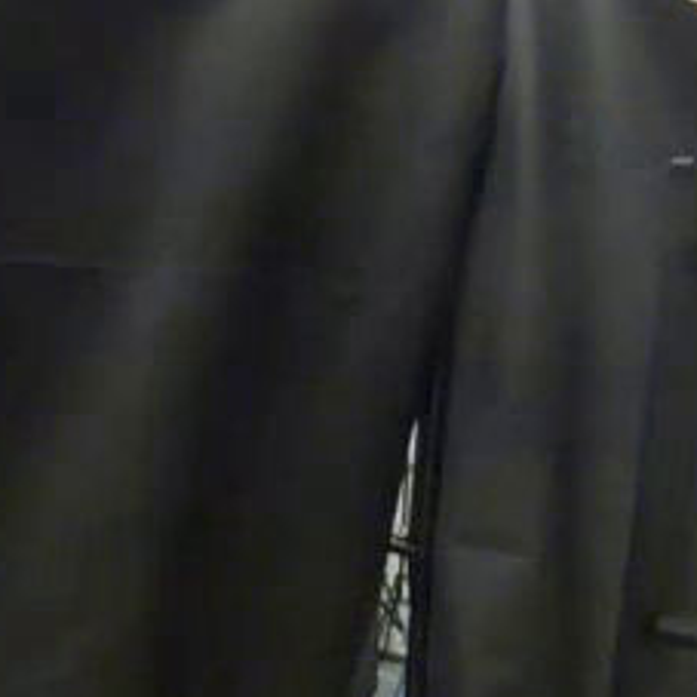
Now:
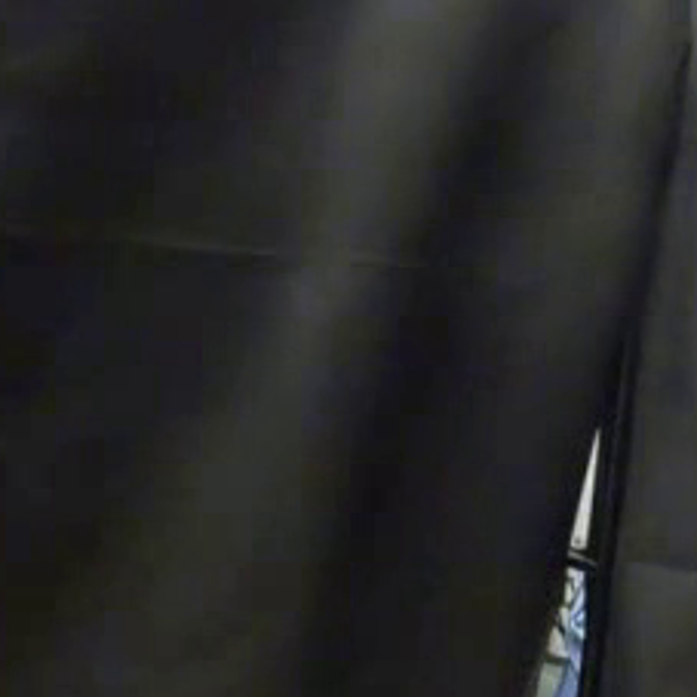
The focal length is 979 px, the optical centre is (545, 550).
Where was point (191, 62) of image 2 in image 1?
[42, 89]
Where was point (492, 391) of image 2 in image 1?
[314, 391]
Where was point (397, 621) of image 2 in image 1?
[232, 609]
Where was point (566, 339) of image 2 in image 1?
[382, 341]
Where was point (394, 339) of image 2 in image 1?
[222, 344]
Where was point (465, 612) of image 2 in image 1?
[294, 599]
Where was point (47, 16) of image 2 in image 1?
out of view
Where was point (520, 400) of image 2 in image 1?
[339, 399]
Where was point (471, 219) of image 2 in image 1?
[293, 231]
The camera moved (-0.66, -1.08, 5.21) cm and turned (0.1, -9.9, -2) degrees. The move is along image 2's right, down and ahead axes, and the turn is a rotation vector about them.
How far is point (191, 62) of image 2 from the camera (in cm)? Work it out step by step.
Same point in image 1: (42, 89)
Lens distortion: too large to triangulate
Estimated depth ≈ 43.9 cm
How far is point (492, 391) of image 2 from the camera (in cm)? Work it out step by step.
Same point in image 1: (314, 391)
Lens distortion: too large to triangulate
Estimated depth ≈ 66.0 cm
